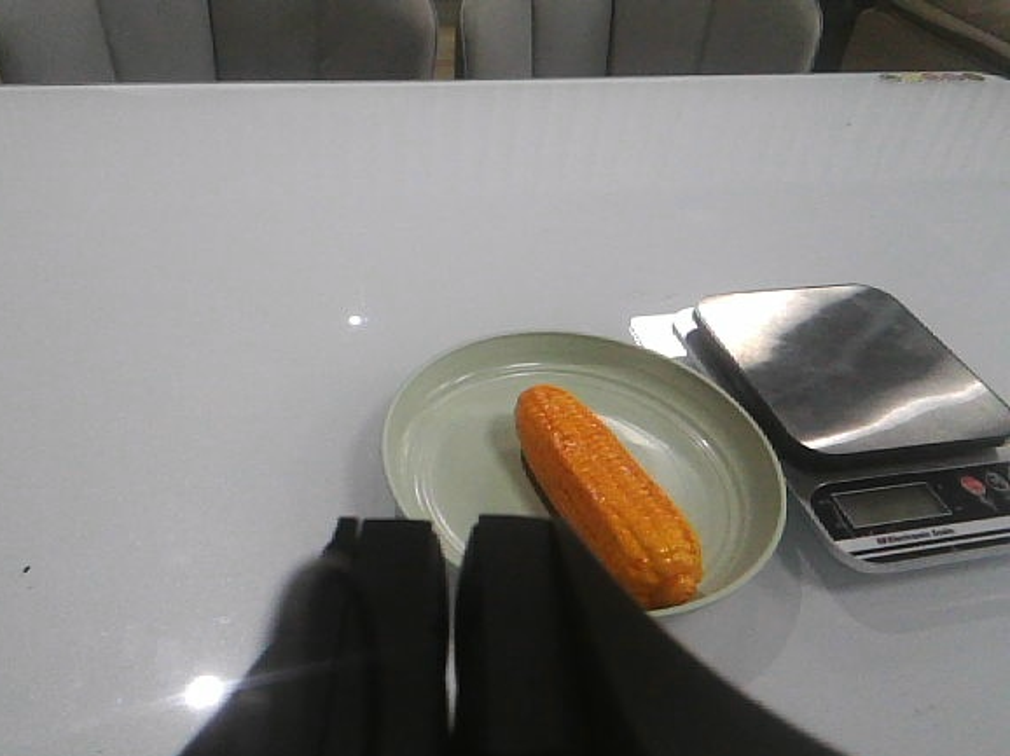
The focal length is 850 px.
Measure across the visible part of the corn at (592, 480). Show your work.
Physical size ≈ 12.9 cm
Edges: (520, 397), (693, 596)
Size in pixels = √((693 - 520)² + (596 - 397)²) = 264 px
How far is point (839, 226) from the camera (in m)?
0.689
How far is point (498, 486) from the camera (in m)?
0.429
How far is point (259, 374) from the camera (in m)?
0.489
